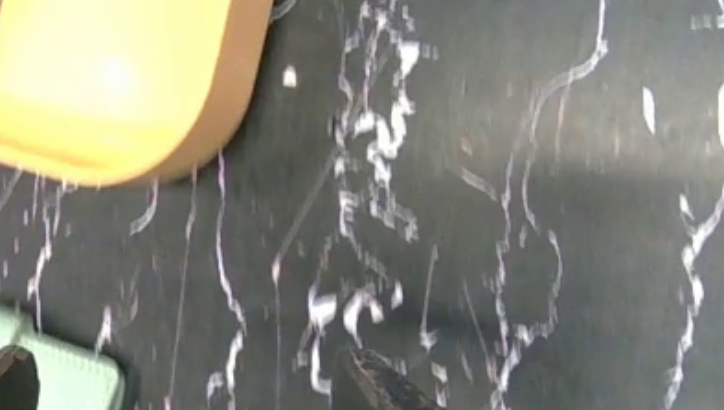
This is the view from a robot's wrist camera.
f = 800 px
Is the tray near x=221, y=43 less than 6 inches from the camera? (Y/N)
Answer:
N
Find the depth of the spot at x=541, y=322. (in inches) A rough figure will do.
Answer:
9
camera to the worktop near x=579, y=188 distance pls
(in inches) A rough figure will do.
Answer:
9
